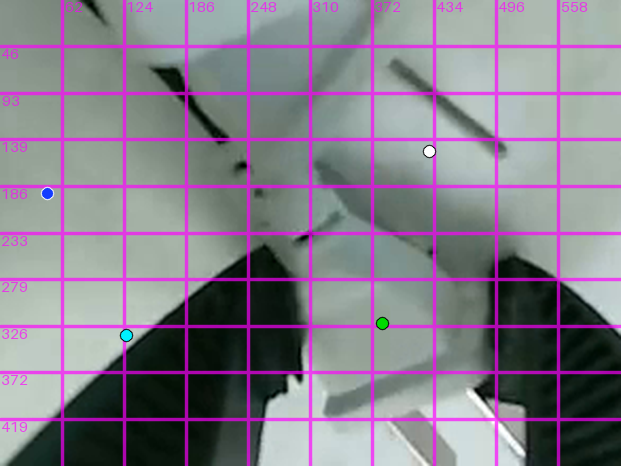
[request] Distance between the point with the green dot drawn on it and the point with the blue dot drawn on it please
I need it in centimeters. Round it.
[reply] 4 cm
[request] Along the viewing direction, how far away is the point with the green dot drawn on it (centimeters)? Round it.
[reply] 11 cm
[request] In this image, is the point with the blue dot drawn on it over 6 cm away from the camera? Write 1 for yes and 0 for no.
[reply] 1
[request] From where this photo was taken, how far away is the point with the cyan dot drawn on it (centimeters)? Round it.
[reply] 13 cm
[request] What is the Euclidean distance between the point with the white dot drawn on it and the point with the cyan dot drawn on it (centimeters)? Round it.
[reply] 5 cm
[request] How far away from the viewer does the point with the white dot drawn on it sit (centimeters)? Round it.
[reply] 11 cm
